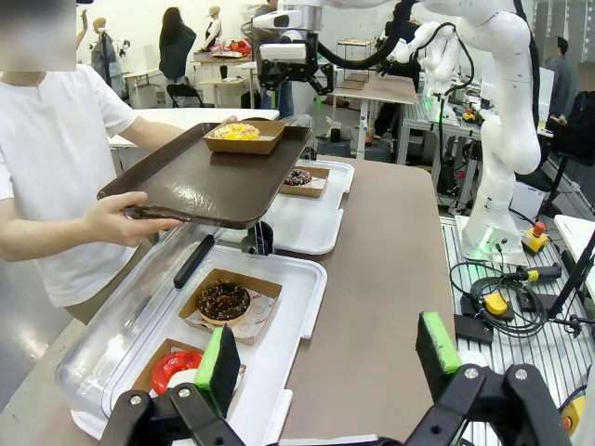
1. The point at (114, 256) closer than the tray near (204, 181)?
No
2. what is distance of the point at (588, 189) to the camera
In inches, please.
Roughly 109.9 inches.
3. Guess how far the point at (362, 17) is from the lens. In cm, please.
About 359.7 centimeters.
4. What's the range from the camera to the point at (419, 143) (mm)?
The camera is 3353 millimeters from the point at (419, 143).
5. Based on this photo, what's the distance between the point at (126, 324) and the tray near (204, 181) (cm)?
Approximately 29.4 centimeters.
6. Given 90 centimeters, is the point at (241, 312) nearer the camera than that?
Yes
